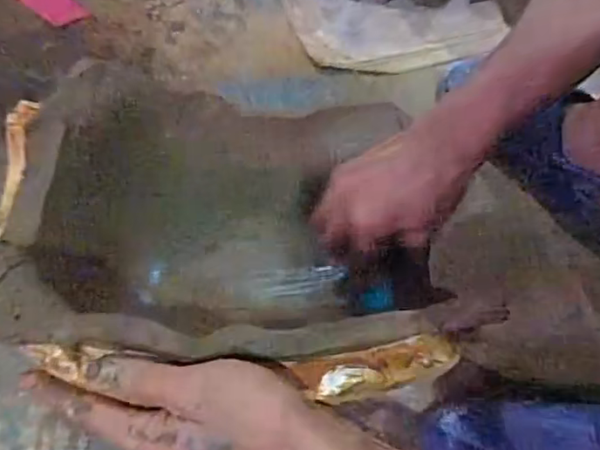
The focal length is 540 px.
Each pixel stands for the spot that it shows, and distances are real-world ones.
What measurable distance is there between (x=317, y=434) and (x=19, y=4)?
66.7 centimetres

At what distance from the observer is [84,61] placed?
624mm

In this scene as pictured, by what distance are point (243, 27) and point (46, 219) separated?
39.7 cm

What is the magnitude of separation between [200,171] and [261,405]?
27.8cm

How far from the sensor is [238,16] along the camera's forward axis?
2.350 feet

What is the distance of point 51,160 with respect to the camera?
436 millimetres

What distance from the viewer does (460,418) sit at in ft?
1.471

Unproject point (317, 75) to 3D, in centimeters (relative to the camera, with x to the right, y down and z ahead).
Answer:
(2.0, -18.5, 68.1)

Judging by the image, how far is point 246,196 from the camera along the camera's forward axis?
19.98 inches

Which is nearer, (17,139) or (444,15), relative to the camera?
(17,139)

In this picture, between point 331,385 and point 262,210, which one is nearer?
point 331,385

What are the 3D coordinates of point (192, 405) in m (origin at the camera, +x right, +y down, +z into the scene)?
(-0.052, 0.087, 0.257)

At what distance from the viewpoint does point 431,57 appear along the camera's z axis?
0.716 metres

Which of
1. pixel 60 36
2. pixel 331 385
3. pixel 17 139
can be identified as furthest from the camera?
pixel 60 36

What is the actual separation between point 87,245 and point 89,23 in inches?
13.94

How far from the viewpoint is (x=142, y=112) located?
46.2cm

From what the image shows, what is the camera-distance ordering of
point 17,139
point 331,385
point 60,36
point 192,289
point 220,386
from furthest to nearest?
1. point 60,36
2. point 192,289
3. point 17,139
4. point 331,385
5. point 220,386

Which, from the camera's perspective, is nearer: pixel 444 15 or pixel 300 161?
pixel 300 161

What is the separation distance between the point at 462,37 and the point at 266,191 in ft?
1.279

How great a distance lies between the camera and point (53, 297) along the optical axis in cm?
30.0

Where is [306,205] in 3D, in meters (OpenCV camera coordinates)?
(0.005, -0.018, 0.515)

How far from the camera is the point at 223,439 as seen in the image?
0.847ft

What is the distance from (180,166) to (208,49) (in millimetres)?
253
